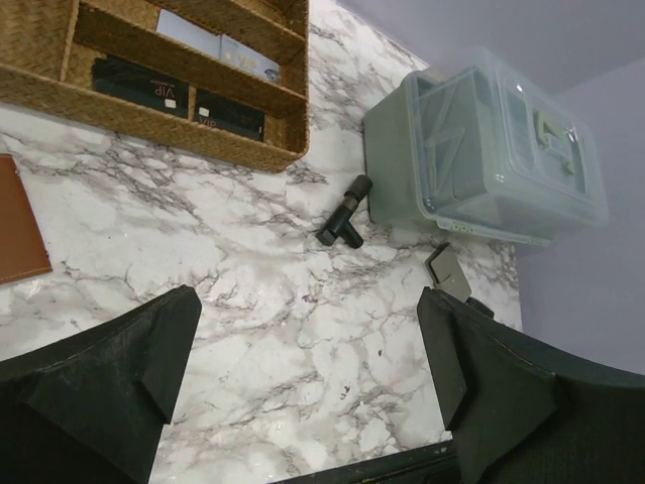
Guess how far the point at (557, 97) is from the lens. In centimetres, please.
90.5 centimetres.

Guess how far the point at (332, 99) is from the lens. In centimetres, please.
61.0 centimetres.

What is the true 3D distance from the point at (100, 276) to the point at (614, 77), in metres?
1.009 metres.

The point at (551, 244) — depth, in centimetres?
86.8 centimetres.

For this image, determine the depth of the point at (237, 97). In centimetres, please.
48.5 centimetres.

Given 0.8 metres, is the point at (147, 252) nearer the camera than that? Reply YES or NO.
YES.

